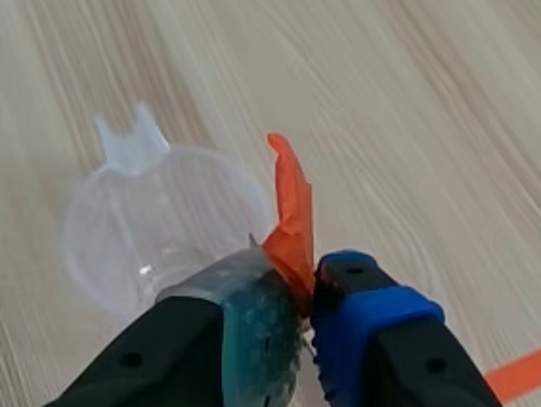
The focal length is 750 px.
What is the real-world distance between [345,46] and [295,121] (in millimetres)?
78

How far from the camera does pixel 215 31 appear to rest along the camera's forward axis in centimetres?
54.1

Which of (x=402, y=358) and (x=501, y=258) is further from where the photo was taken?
(x=501, y=258)

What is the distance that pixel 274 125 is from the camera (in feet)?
1.639

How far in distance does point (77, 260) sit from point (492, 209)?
0.262m

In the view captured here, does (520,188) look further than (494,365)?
Yes

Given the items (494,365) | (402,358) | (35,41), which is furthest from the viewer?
(35,41)

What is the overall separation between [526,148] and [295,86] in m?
0.164

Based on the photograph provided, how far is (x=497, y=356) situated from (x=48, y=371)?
0.811ft

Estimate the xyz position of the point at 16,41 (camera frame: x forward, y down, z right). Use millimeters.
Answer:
(523, -105, -163)

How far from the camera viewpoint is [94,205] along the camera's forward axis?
1.214 ft

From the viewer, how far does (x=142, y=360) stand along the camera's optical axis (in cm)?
9.3

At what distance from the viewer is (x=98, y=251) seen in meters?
0.384

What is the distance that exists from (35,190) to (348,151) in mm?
192

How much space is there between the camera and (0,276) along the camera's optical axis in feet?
1.418

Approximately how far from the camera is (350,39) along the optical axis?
54.5 cm

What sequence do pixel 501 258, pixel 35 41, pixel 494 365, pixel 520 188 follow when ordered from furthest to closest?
pixel 35 41, pixel 520 188, pixel 501 258, pixel 494 365

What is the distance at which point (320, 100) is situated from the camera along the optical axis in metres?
0.513

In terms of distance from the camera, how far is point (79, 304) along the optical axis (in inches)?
16.71

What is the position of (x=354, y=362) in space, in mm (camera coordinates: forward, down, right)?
(102, 22, 12)

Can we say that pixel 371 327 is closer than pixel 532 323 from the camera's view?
Yes

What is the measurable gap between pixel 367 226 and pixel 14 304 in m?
0.205

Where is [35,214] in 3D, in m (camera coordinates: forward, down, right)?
(0.453, 0.008, -0.133)
